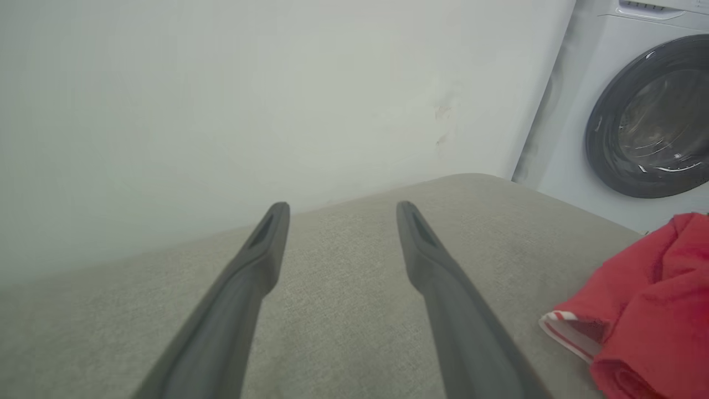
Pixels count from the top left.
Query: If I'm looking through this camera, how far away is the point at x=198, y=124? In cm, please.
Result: 39.6
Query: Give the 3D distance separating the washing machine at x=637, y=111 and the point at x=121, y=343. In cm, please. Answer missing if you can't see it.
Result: 119.3
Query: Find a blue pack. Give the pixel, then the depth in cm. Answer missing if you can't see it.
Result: missing
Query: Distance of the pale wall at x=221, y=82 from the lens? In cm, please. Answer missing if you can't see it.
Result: 39.4
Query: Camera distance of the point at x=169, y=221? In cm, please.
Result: 41.9
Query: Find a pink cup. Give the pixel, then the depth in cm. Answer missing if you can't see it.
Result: missing
